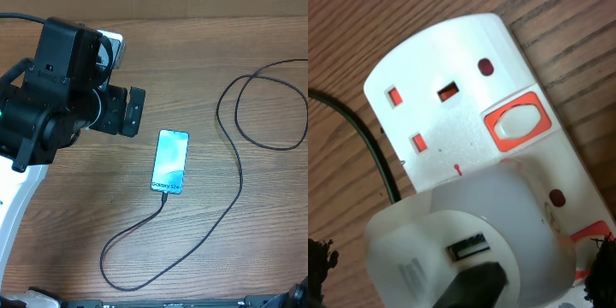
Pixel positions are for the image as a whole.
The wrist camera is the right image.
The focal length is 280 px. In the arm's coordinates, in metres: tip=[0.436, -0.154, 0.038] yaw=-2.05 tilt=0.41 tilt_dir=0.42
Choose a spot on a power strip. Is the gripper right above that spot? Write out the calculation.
Power strip: at (449, 60)
Where the gripper would land: (462, 254)
Gap right in the image ≈ -0.012 m
Gap up in the image ≈ 0.067 m
Image right, in the arm's axes = (cos(yaw), sin(yaw)) = (cos(-2.05), sin(-2.05)) = (-0.461, -0.887)
Image up, in the arm's axes = (-sin(yaw), cos(yaw)) = (0.887, -0.461)
Move = gap right × image right + gap up × image up = -0.012 × (-0.461, -0.887) + 0.067 × (0.887, -0.461) = (0.065, -0.020) m
Target = tip + move = (0.436, -0.154) + (0.065, -0.020) = (0.501, -0.174) m
Length of the move = √(0.065² + (-0.020)²) = 0.068 m
Lined up (within 0.02 m)? 0.068 ≥ 0.02, so no
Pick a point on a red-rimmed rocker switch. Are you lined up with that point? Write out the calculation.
Red-rimmed rocker switch: at (516, 121)
Where the gripper would land: (462, 254)
Gap right in the image ≈ 0.014 m
Gap up in the image ≈ 0.044 m
Image right, in the arm's axes = (cos(yaw), sin(yaw)) = (cos(-2.05), sin(-2.05)) = (-0.461, -0.887)
Image up, in the arm's axes = (-sin(yaw), cos(yaw)) = (0.887, -0.461)
Move = gap right × image right + gap up × image up = 0.014 × (-0.461, -0.887) + 0.044 × (0.887, -0.461) = (0.033, -0.033) m
Target = tip + move = (0.436, -0.154) + (0.033, -0.033) = (0.469, -0.187) m
Length of the move = √(0.033² + (-0.033)²) = 0.047 m
Lined up (within 0.02 m)? 0.047 ≥ 0.02, so no
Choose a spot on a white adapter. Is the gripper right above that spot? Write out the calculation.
White adapter: at (474, 215)
Where the gripper would land: (462, 254)
Gap right in the image ≈ 0.009 m
Gap up in the image ≈ 0.022 m
Image right, in the arm's axes = (cos(yaw), sin(yaw)) = (cos(-2.05), sin(-2.05)) = (-0.461, -0.887)
Image up, in the arm's axes = (-sin(yaw), cos(yaw)) = (0.887, -0.461)
Move = gap right × image right + gap up × image up = 0.009 × (-0.461, -0.887) + 0.022 × (0.887, -0.461) = (0.015, -0.018) m
Target = tip + move = (0.436, -0.154) + (0.015, -0.018) = (0.451, -0.172) m
Length of the move = √(0.015² + (-0.018)²) = 0.023 m
Lined up (within 0.02 m)? 0.023 ≥ 0.02, so no
